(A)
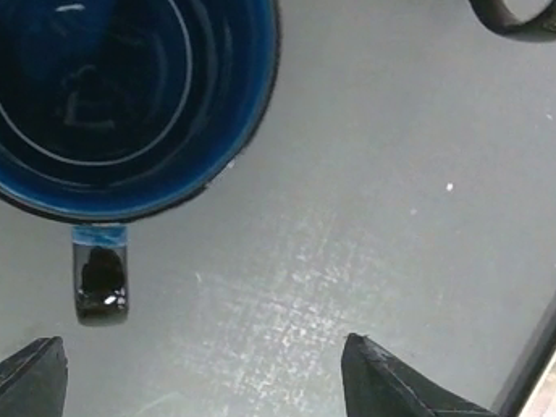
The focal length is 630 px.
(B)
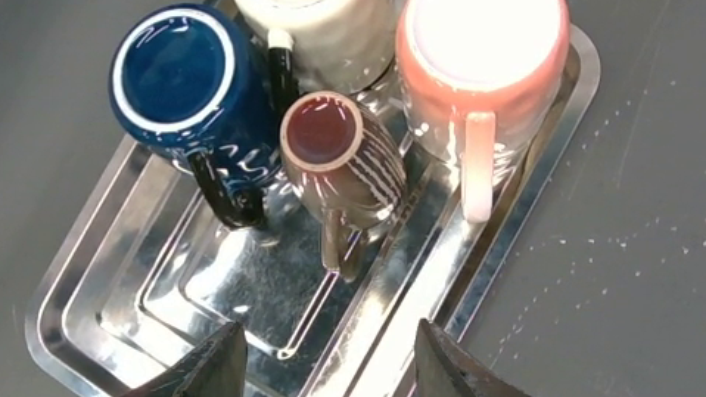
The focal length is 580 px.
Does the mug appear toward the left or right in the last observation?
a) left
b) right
a)
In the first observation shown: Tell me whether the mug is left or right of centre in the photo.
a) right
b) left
b)
